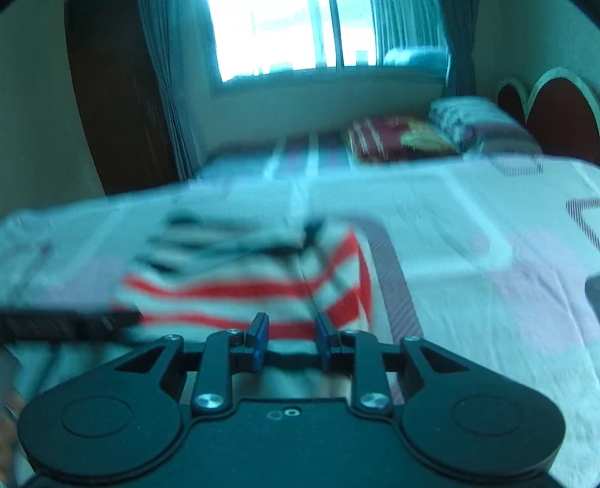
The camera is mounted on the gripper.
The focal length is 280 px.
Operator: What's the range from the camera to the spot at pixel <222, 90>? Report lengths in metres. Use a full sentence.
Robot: From where the picture was taken, the spot at pixel <222, 90> is about 1.57 m away.
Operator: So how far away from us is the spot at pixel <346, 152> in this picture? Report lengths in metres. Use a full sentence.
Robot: From the viewpoint of this photo, the spot at pixel <346, 152> is 1.38 m away.
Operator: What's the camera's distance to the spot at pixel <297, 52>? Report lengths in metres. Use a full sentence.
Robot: The camera depth at the spot at pixel <297, 52> is 1.58 m.
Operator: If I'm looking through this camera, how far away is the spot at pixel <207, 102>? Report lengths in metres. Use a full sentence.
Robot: From the viewpoint of this photo, the spot at pixel <207, 102> is 1.61 m away.
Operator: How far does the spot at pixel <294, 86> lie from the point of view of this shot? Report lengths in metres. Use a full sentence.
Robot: From the viewpoint of this photo, the spot at pixel <294, 86> is 1.55 m away.
